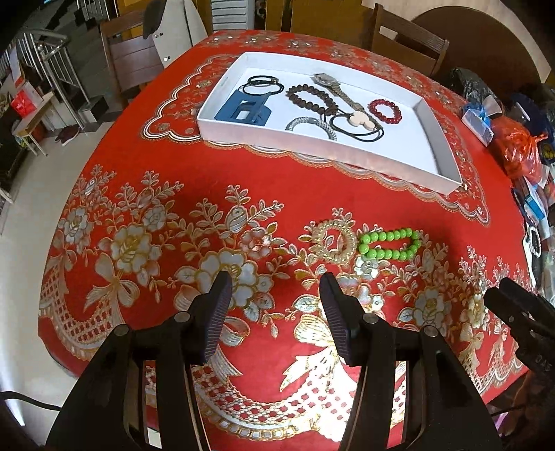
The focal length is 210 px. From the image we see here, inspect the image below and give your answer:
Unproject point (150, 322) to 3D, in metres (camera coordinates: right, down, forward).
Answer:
(-0.108, 0.083, 0.150)

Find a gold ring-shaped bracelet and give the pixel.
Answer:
(334, 242)

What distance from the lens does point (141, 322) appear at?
14.8 cm

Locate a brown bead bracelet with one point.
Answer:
(311, 99)

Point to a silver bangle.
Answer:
(311, 126)

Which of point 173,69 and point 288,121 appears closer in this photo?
point 288,121

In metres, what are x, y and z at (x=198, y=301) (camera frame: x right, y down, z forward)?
(-0.035, 0.034, 0.090)

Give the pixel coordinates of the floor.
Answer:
(31, 194)

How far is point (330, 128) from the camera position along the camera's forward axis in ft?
0.774

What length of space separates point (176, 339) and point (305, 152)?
0.211 meters

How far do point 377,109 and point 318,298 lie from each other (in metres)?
0.301

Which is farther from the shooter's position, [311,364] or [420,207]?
[420,207]

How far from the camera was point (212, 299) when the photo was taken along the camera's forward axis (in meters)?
0.093

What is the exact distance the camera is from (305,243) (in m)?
0.187

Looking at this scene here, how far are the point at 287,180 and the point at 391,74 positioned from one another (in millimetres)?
450

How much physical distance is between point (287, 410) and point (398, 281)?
0.515 feet

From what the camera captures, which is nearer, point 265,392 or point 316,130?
point 265,392

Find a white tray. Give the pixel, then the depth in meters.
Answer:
(447,154), 0.226 meters

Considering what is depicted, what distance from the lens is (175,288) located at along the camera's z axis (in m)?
0.163

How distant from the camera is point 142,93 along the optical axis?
0.272m

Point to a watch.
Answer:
(338, 88)

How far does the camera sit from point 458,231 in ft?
0.680

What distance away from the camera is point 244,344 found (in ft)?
0.496
